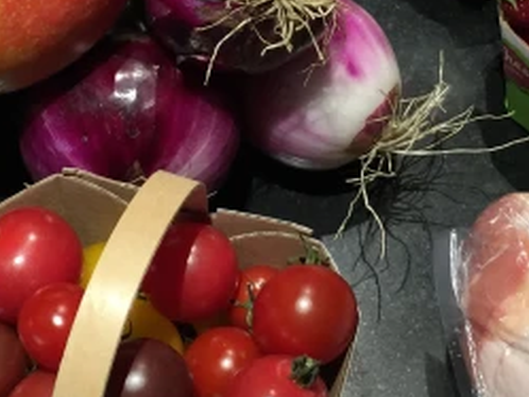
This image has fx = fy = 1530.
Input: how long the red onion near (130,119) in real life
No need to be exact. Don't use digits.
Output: Seven centimetres
